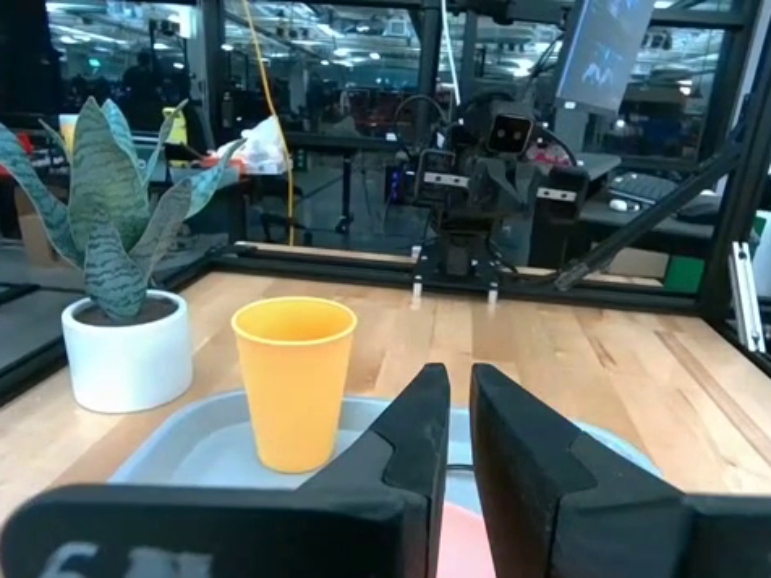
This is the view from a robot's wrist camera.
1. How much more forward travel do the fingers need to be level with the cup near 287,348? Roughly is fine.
~20 centimetres
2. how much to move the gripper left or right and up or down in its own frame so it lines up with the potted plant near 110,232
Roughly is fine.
left 24 centimetres, down 3 centimetres
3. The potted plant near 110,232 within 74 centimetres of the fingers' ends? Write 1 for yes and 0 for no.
1
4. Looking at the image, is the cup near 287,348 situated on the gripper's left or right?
left
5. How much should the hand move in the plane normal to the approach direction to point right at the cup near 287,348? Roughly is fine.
left 9 centimetres, down 8 centimetres
